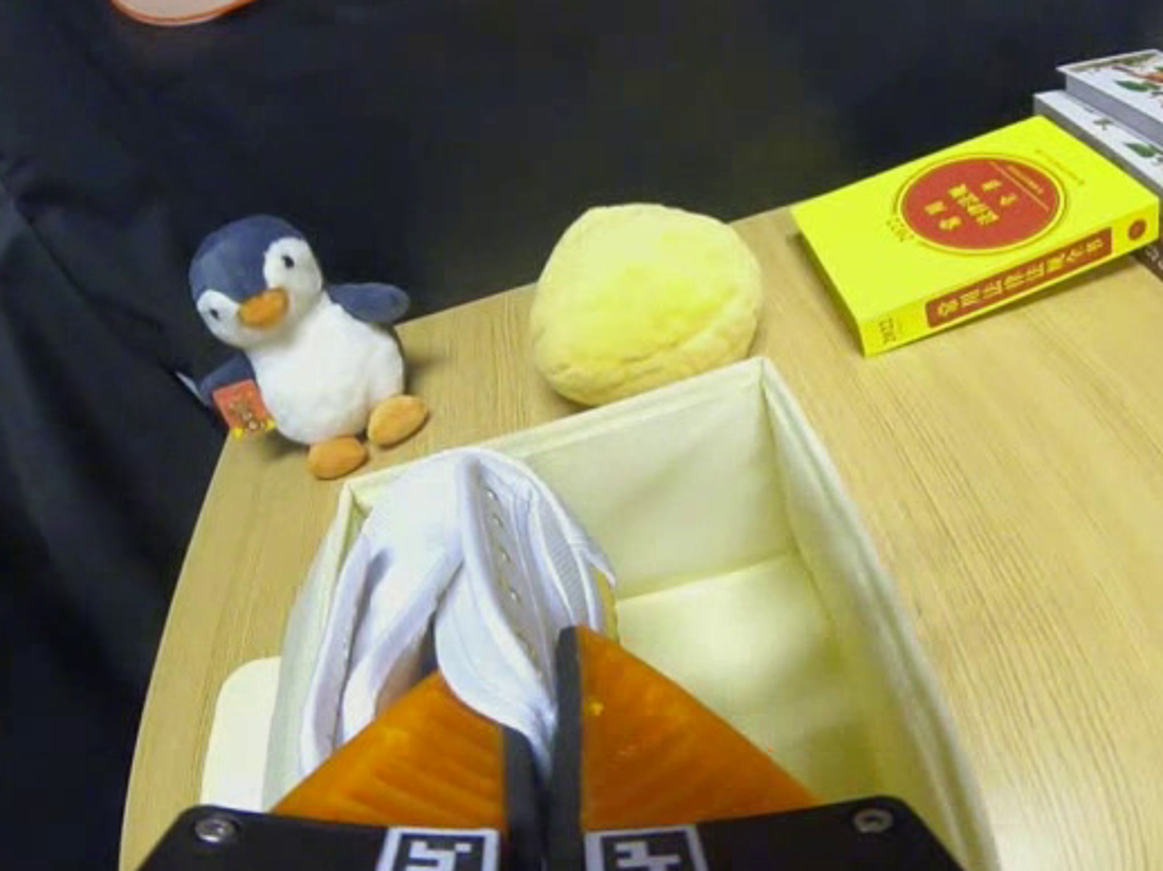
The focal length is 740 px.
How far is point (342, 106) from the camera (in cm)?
70.2
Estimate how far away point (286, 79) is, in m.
0.683
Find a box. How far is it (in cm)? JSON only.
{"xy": [690, 474], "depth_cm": 32.7}
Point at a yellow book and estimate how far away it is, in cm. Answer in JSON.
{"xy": [1000, 216], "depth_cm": 47.0}
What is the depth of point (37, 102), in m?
0.687
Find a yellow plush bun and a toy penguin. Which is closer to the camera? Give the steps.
Yellow plush bun: pixel (652, 288), depth ≈ 46.1 cm
Toy penguin: pixel (310, 340), depth ≈ 54.8 cm
Comparison: 46.1 < 54.8
Closer: yellow plush bun
